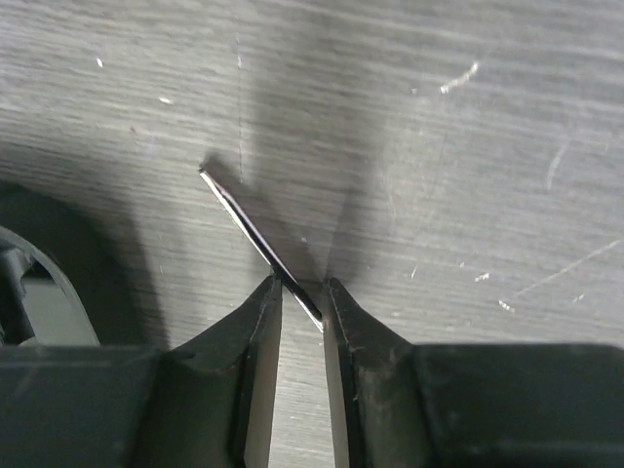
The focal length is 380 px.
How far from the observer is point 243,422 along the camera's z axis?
6.2 centimetres

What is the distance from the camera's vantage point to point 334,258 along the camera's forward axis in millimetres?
144

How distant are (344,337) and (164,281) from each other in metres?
0.096

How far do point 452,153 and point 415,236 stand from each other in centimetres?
3.1

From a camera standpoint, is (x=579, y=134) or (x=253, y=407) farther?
(x=579, y=134)

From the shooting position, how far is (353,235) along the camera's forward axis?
0.138 meters

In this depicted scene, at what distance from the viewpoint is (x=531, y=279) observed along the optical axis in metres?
0.143

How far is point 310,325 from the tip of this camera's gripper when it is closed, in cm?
2.2

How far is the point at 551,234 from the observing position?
13.3cm

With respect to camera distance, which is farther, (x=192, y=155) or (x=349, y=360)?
(x=192, y=155)

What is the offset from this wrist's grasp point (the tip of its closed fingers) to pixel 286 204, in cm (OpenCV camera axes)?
(-0.5, -3.0, -1.5)

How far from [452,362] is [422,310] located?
0.415ft

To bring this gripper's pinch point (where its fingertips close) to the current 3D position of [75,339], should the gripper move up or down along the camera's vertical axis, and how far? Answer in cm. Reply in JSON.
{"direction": "down", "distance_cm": 1.9}

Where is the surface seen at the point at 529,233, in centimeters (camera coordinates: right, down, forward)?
(7.8, -0.2, 13.3)

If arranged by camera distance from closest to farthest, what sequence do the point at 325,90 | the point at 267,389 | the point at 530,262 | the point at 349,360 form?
the point at 349,360, the point at 267,389, the point at 325,90, the point at 530,262

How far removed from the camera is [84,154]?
0.130 meters

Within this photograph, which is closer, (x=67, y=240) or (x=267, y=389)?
(x=267, y=389)

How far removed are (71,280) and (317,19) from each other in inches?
4.12

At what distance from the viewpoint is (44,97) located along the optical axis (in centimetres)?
12.1

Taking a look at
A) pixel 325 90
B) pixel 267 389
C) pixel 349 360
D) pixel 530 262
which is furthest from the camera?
pixel 530 262

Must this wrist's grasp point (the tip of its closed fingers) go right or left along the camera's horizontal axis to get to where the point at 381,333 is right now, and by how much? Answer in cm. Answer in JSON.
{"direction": "right", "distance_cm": 1.9}

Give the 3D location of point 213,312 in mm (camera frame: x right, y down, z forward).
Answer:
(-40, 31, 161)

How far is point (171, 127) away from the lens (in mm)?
123

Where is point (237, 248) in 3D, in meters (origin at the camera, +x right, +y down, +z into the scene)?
(-0.026, 0.004, 0.144)

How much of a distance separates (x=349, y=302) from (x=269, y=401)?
3.4 centimetres

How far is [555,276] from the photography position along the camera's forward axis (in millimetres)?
141

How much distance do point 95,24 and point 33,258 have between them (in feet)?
0.269
